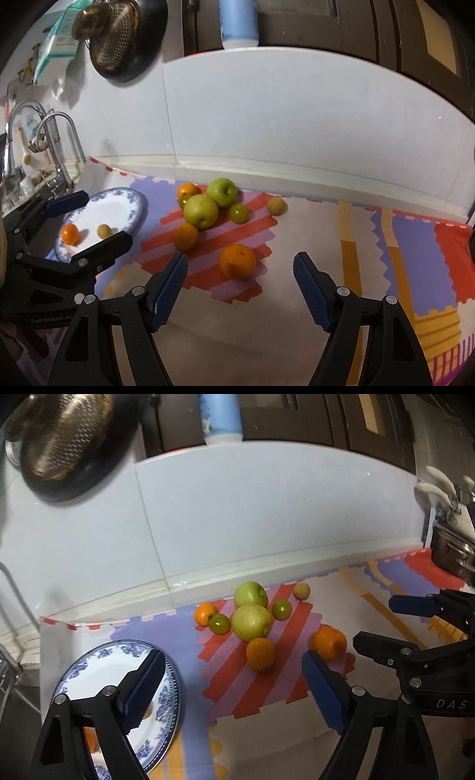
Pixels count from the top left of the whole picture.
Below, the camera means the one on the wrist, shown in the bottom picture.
<question>How far off is the point at (229, 471) from the plate seen at (88, 672)?</question>
<answer>About 35.9 centimeters, straight-line.</answer>
<question>Now find how far the point at (135, 668) is from the oranges seen at (261, 653).</question>
<answer>Roughly 16.6 centimeters.</answer>
<question>From where the camera stands, is the point at (261, 490) or the oranges seen at (261, 653) closer?</question>
<answer>The oranges seen at (261, 653), I think.</answer>
<question>Between the plate seen at (88, 672) and the point at (135, 724), what's closest to the camera?</question>
<answer>The point at (135, 724) is in front.</answer>
